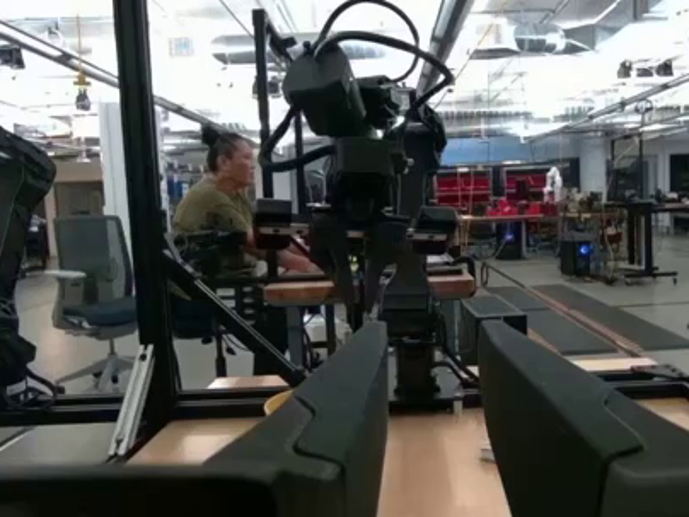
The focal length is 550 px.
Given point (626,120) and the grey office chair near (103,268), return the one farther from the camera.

That's point (626,120).

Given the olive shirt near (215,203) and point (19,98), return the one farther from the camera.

That's point (19,98).

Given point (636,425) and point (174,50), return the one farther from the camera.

That's point (174,50).

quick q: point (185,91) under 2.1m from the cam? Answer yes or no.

no

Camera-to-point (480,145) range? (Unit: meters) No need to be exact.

About 5.7m.

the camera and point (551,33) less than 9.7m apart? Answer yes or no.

yes

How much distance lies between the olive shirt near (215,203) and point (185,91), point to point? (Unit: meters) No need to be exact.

Looks like 3.2m.

